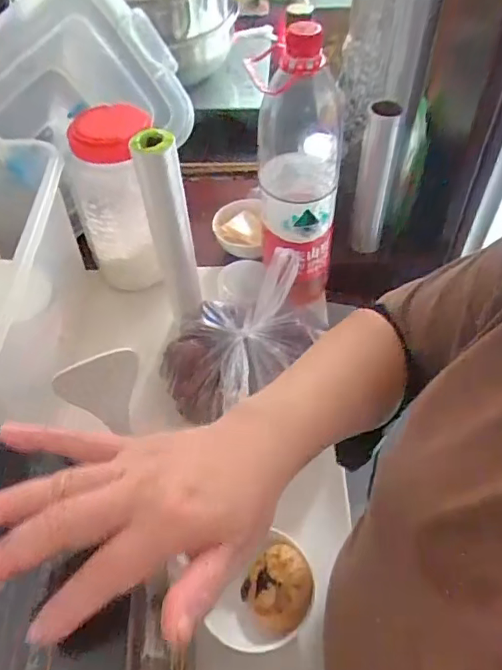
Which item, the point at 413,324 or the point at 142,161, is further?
the point at 142,161

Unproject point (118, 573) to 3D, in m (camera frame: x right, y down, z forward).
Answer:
(-0.058, 0.105, 0.230)

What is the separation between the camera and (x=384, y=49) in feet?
1.818

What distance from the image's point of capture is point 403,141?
620mm

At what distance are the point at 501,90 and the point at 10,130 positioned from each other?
0.688m

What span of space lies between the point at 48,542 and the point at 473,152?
67.3 centimetres

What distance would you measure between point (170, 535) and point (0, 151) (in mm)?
564

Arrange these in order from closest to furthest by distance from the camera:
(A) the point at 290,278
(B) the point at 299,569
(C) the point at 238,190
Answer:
(B) the point at 299,569
(A) the point at 290,278
(C) the point at 238,190

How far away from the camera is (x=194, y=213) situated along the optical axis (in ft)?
3.083

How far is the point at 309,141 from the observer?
0.673 meters

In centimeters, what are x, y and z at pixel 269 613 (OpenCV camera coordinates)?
(1.5, 22.5, 42.1)

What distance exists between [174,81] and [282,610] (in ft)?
2.095

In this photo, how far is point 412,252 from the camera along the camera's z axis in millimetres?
760

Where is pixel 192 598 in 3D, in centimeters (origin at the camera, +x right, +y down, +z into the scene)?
(-2.4, 11.0, 21.7)

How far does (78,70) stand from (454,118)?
20.35 inches

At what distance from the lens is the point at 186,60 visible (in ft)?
2.947

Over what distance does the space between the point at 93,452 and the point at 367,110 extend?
0.552m

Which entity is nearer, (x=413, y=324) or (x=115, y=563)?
(x=115, y=563)

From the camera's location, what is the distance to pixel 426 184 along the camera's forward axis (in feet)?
2.250

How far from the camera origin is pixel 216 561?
0.768 ft

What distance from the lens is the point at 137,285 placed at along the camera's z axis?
0.700m

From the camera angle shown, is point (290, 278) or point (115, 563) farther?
point (290, 278)

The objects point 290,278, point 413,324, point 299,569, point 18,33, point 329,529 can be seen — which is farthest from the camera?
point 18,33
